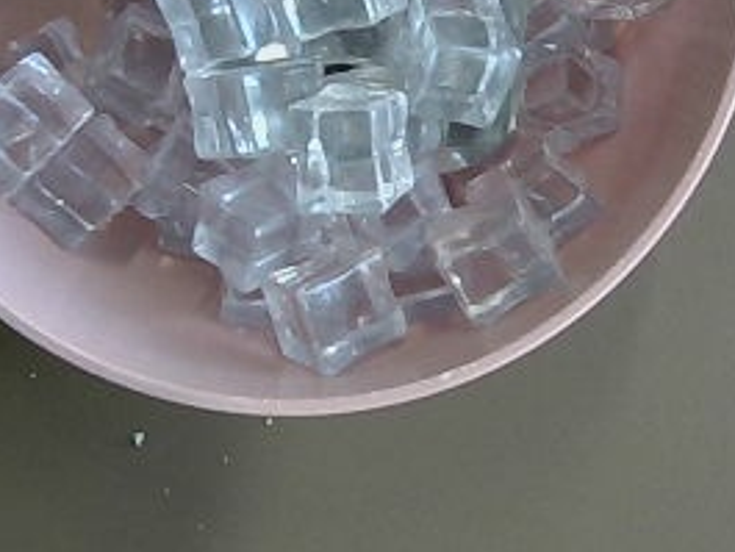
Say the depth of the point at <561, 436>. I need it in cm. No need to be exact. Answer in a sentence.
I'd estimate 36 centimeters.
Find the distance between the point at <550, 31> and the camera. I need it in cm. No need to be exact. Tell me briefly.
Close to 31 centimeters.
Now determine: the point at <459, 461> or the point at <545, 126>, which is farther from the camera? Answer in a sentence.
That's the point at <459, 461>.
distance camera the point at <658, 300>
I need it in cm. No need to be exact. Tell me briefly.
Around 36 centimeters.
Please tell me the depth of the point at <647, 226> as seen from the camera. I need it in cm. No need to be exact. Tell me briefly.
Depth: 26 centimeters.
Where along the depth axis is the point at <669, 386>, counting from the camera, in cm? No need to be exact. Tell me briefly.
Depth: 36 centimeters.
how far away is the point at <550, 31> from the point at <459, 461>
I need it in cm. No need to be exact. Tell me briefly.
Best guess: 13 centimeters.
